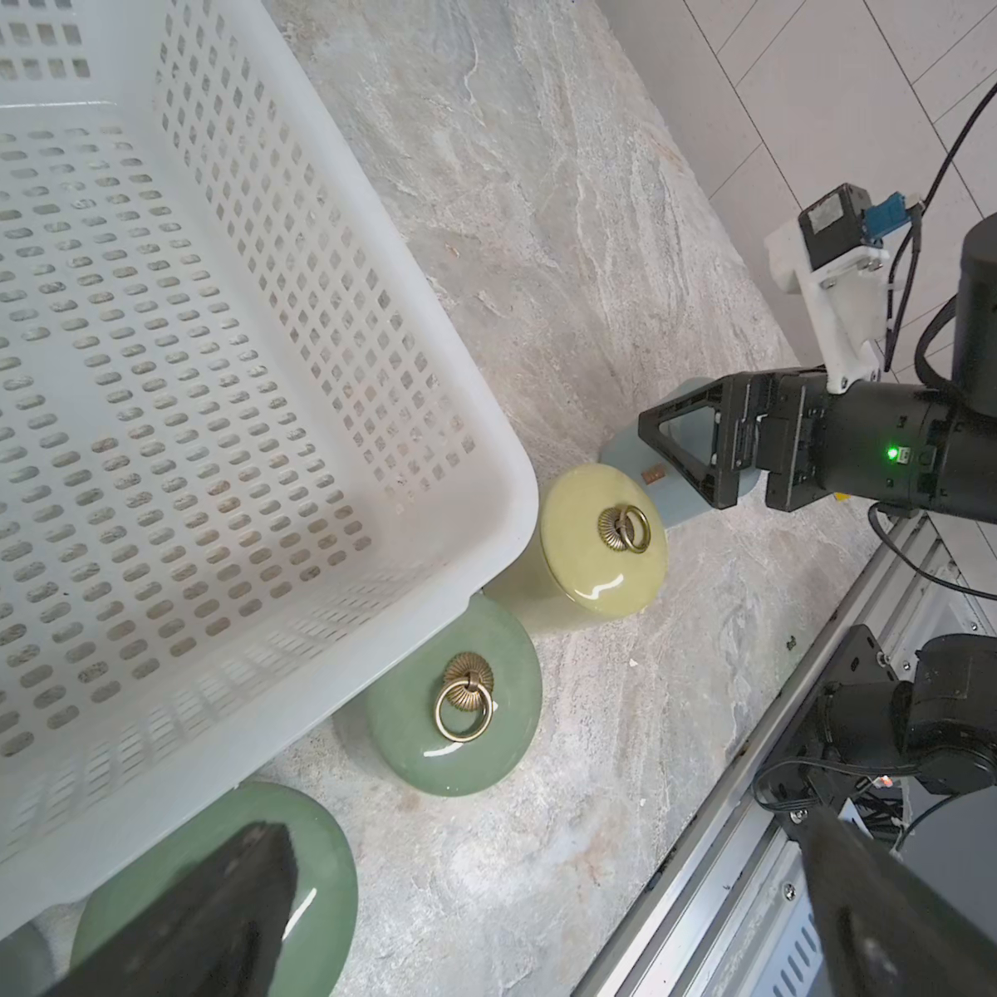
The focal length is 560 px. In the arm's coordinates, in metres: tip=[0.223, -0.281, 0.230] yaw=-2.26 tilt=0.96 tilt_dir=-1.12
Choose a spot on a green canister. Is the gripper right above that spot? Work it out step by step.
Green canister: pixel (322, 881)
Where the gripper would land: (327, 780)
Gap right in the picture ≈ -0.014 m
Gap up in the picture ≈ -0.026 m
Picture right, in the arm's axes = (cos(yaw), sin(yaw)) = (cos(-2.26), sin(-2.26)) = (-0.636, -0.772)
Picture up, in the arm's axes = (-sin(yaw), cos(yaw)) = (0.772, -0.636)
Move = gap right × picture right + gap up × picture up = -0.014 × (-0.636, -0.772) + (-0.026) × (0.772, -0.636) = (-0.011, 0.027) m
Target = tip + move = (0.223, -0.281) + (-0.011, 0.027) = (0.212, -0.254) m
Length of the move = √((-0.011)² + 0.027²) = 0.029 m
Lined up (within 0.02 m)? 0.029 ≥ 0.02, so no
